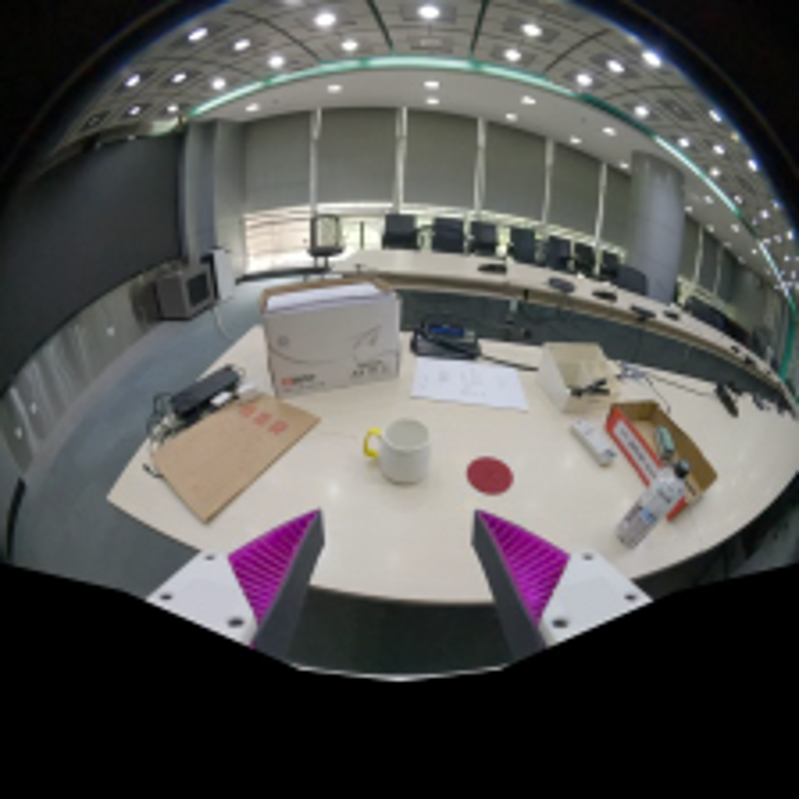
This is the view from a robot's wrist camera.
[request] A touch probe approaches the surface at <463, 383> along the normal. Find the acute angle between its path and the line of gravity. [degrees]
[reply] 1
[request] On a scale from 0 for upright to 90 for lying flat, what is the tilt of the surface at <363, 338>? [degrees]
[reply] 2
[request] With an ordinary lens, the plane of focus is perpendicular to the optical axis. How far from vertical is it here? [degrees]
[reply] 36
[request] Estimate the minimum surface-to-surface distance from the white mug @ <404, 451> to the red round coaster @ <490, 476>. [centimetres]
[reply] 8
